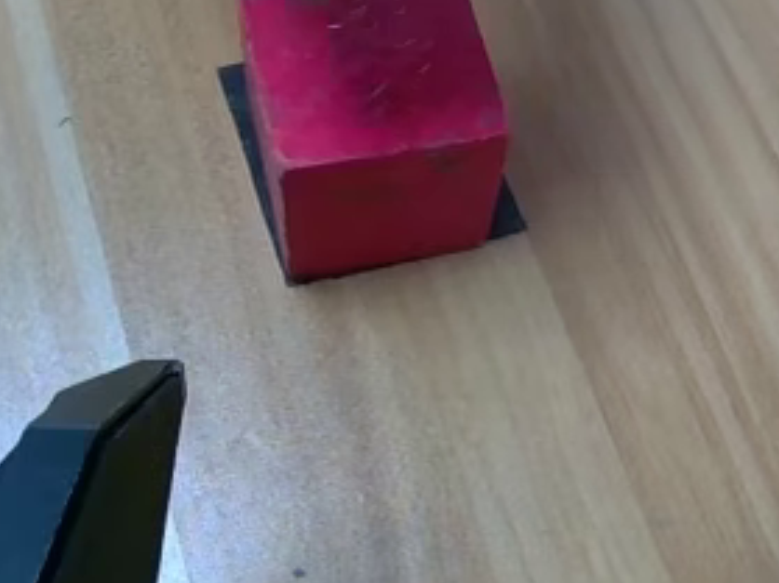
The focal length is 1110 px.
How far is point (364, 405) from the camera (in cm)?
20.2
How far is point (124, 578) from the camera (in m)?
0.102
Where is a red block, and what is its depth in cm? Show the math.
Position in the image: (378, 112)
Endpoints: (255, 133), (498, 93)
Span in the image = sqrt((498 - 255)^2 + (133 - 93)^2) = 246 px
Physical span ≈ 4.1 cm
Distance = focal length * physical span / span in the image = 1110 * 4.1 / 246 = 18.5 cm
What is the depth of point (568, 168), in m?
0.226
